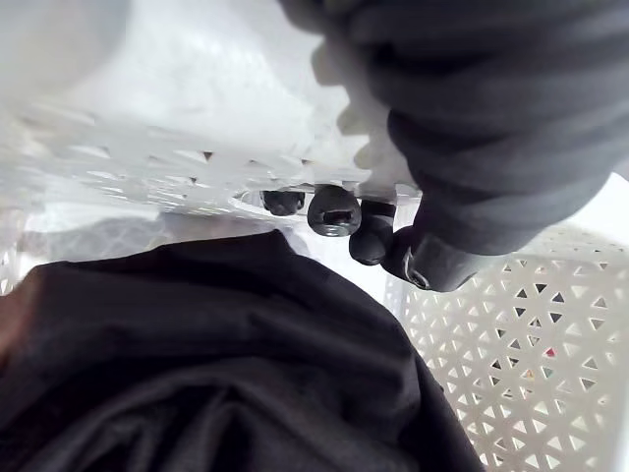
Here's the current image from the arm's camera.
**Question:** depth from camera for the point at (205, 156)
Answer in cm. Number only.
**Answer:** 8.7

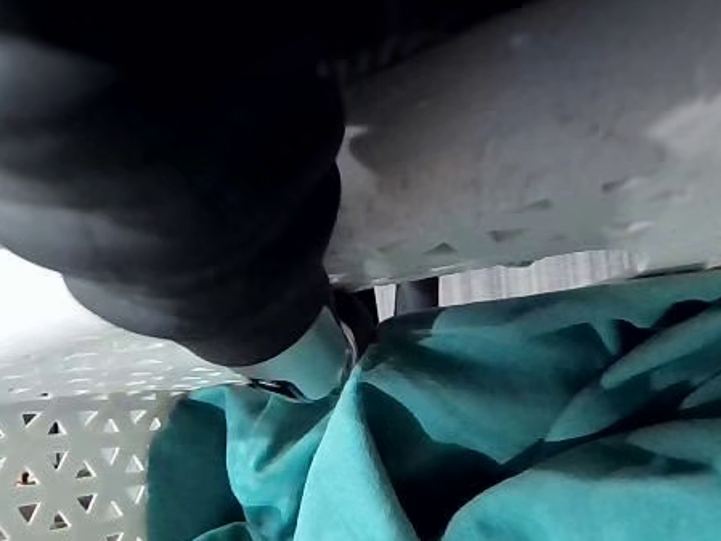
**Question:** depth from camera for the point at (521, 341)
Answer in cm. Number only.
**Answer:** 11.8

